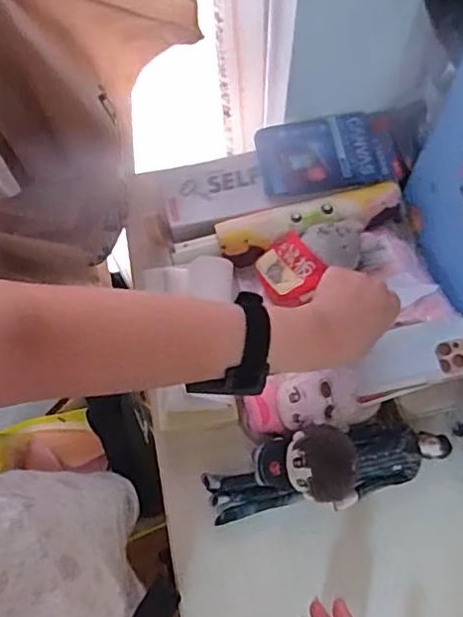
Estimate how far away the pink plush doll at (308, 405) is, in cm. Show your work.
Endpoints: (240, 421), (380, 403)
True size ≈ 15.2 cm
Apparent size = sqrt((380 - 240)^2 + (421 - 403)^2) = 141 px
Focal length ≈ 570 px
Distance from the camera = focal length * true size / apparent size = 570 * 15.2 / 141 = 61.4 cm
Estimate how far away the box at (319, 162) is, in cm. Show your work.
Endpoints: (259, 167), (393, 141)
True size ≈ 17.4 cm
Apparent size = sqrt((393 - 259)^2 + (167 - 141)^2) = 136 px
Distance from the camera = focal length * true size / apparent size = 570 * 17.4 / 136 = 72.9 cm
